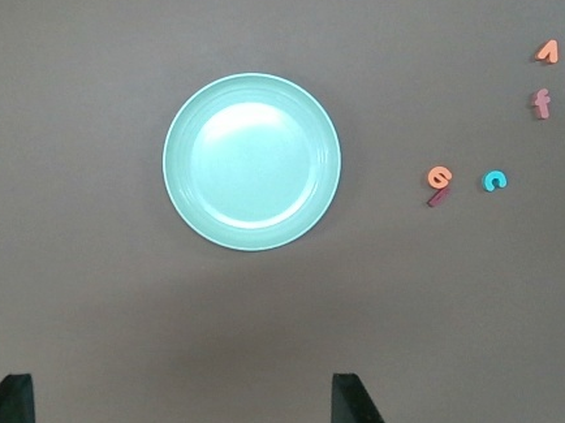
In the tool frame, the up-or-down offset from the tool line to the green plate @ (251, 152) is 7 cm up.
To center on the green plate, the arm must translate right.
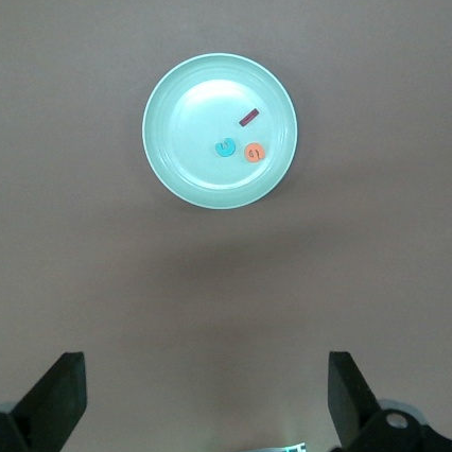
In the tool frame, the up-or-down offset from the tool line to the blue plate @ (200, 104) is 16 cm up.
To center on the blue plate @ (200, 104), the arm must translate left.
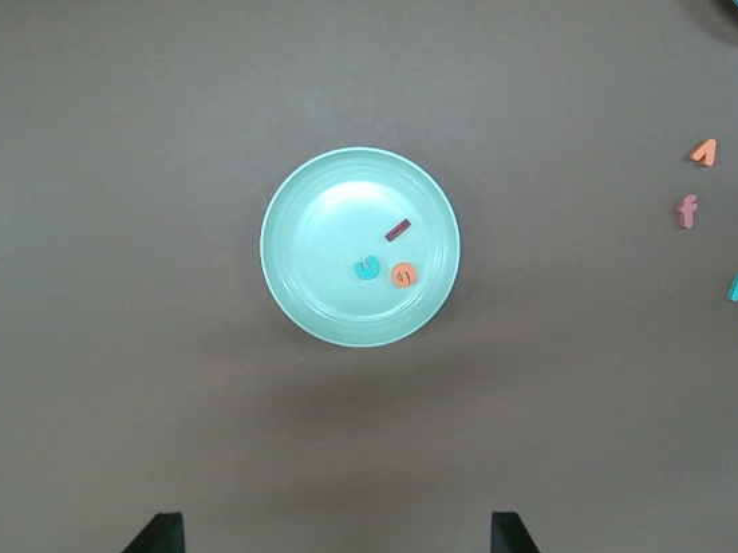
In the tool frame, the up-or-down offset from the tool line to the blue plate @ (355, 287) is 7 cm up.
